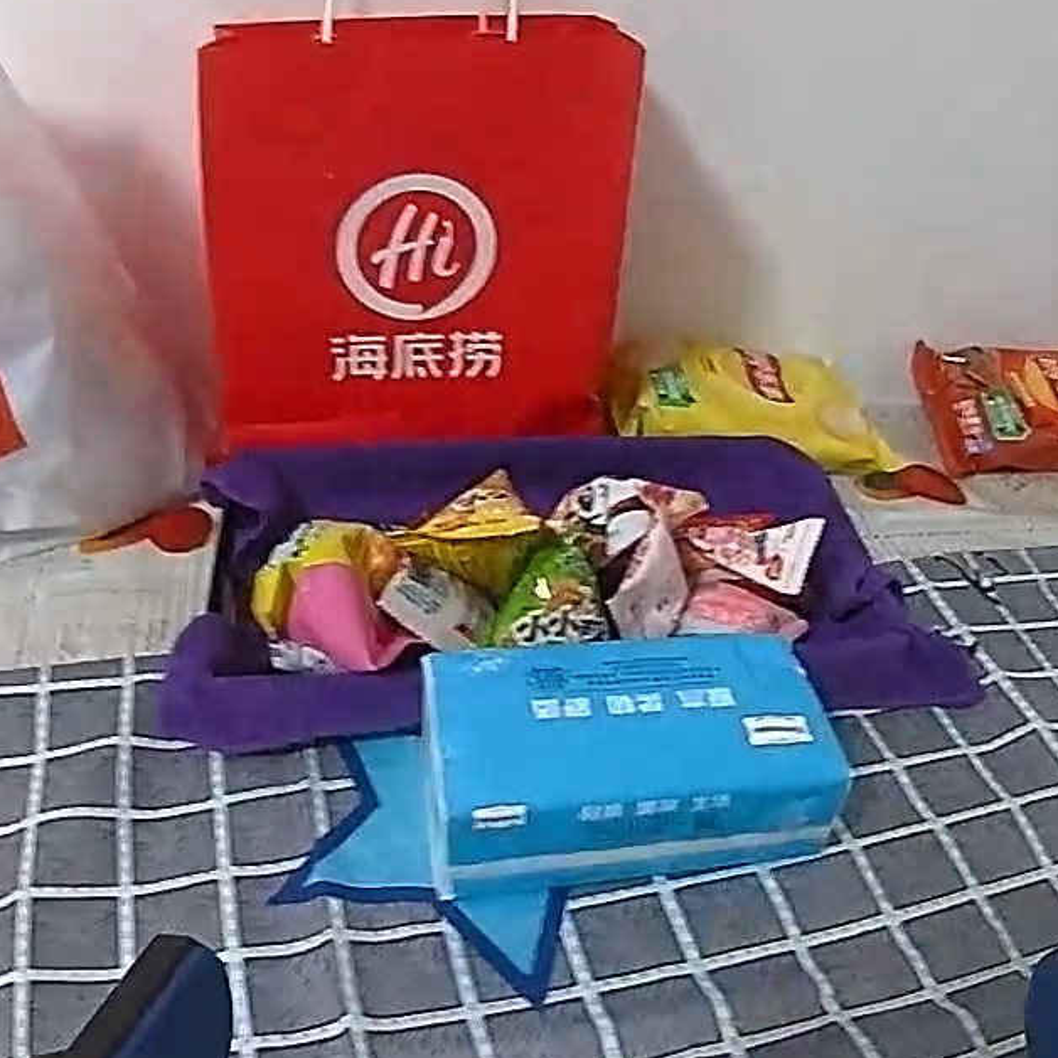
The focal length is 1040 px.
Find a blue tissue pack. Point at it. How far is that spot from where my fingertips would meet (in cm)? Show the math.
Where the fingertips would meet: at (623, 929), depth ≈ 13.1 cm
Blue tissue pack: at (624, 757), depth ≈ 37.7 cm
Ahead = object depth − fingertip depth = 37.7 − 13.1 = 24.6 cm
Right of the fingertips ≈ 0.0 cm
Down from the fingertips ≈ 0.1 cm
Straight-line distance = √(ahead² + right² + down²) = √(24.6² + 0.0² + 0.1²) = 24.6 cm
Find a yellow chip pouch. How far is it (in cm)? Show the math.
Location: (482, 536)
Edge pixels: (447, 503), (509, 587)
Span in pixels = √((509 − 447)² + (587 − 503)²) = 104 px
Real span ≈ 4.9 cm
Distance from the camera = focal length × real span ÷ span in pixels = 1040 × 4.9 ÷ 104 = 49.0 cm
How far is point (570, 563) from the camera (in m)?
0.47
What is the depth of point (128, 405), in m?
0.52
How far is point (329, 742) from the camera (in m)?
0.44
